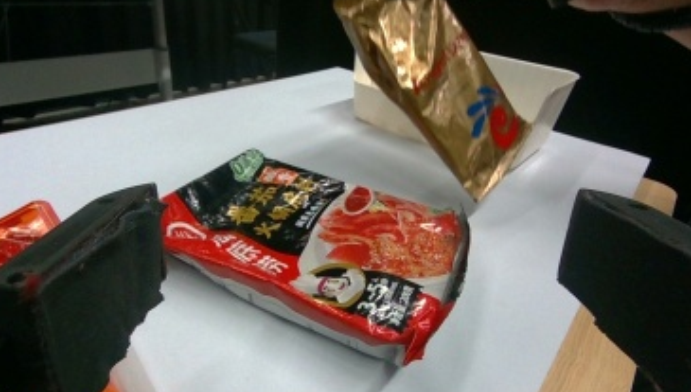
Query: I want to know how far the spot at pixel [360, 288] is from the camera. (Unit: cm)
Result: 22.0cm
Query: I want to know how far the spot at pixel [165, 55] is from the camera. (Unit: cm)
Result: 173.6cm
Query: I want to know how far the spot at pixel [521, 377] is from the camera. (Unit: cm)
Result: 22.5cm
Query: I want to know how far the spot at pixel [553, 339] is from the camera. (Unit: cm)
Result: 25.1cm
Query: I want to know how far the spot at pixel [637, 339] is from the camera. (Unit: cm)
Result: 7.7cm
Query: I want to know how far the spot at pixel [366, 57] is from the camera. (Unit: cm)
Result: 31.2cm
